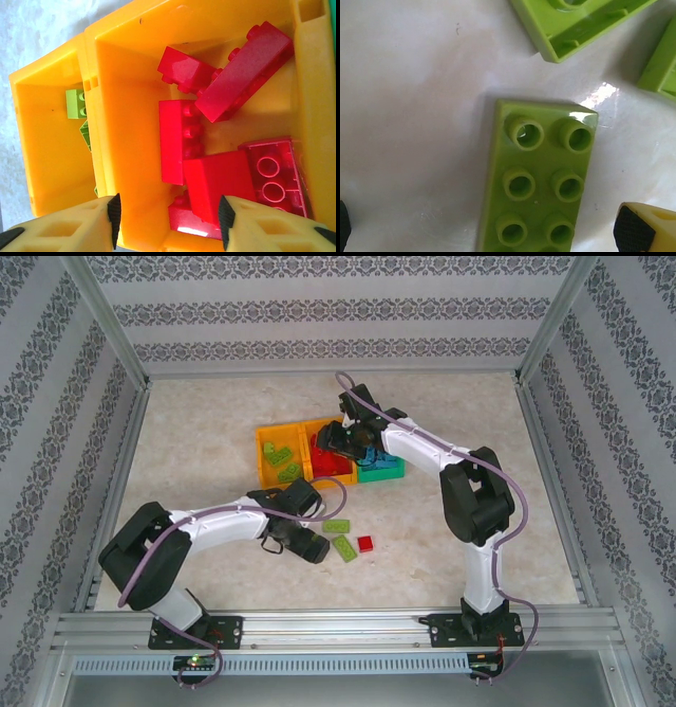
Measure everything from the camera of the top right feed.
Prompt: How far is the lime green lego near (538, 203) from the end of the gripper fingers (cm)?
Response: 1.9 centimetres.

